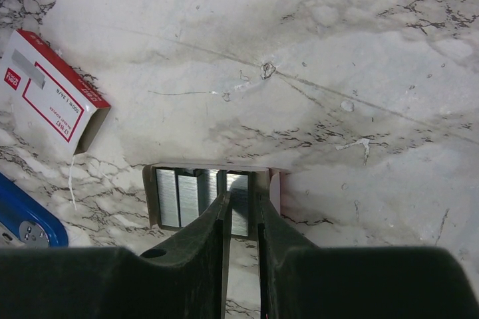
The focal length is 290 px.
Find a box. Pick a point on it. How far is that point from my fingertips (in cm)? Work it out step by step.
Where the fingertips would meet: pixel (245, 198), depth: about 14.9 cm
Box: pixel (49, 89), depth: about 16.9 cm
Forward = object depth - fingertip depth = 16.9 - 14.9 = 2.0 cm
Right of the fingertips: about -11.7 cm
Down from the fingertips: about -6.1 cm
Distance = sqrt(forward^2 + right^2 + down^2) = sqrt(2.0^2 + (-11.7)^2 + (-6.1)^2) = 13.3 cm
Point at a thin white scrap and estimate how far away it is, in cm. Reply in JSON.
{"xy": [364, 141], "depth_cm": 13.5}
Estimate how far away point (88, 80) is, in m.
0.172
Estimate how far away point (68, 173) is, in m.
0.196
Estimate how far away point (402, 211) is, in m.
0.138
